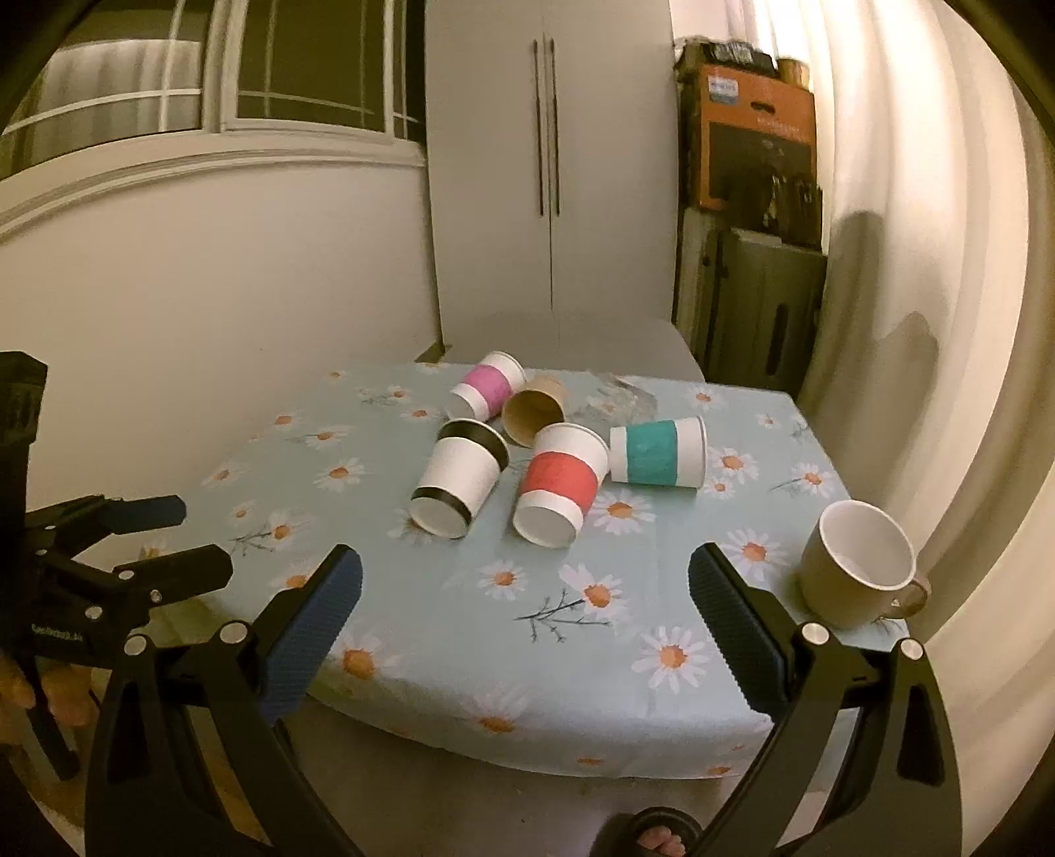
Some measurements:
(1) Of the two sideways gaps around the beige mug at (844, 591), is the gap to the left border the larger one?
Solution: Yes.
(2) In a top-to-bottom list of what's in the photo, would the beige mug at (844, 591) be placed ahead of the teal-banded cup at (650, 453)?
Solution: No.
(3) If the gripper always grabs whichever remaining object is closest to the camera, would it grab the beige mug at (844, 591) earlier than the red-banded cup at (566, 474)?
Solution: Yes.
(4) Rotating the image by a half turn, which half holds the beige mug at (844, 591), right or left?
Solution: Left.
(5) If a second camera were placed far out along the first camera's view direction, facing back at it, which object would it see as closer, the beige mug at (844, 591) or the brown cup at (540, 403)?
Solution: The brown cup.
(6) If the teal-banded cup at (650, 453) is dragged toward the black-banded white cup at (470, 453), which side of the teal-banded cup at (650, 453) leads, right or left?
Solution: Left.
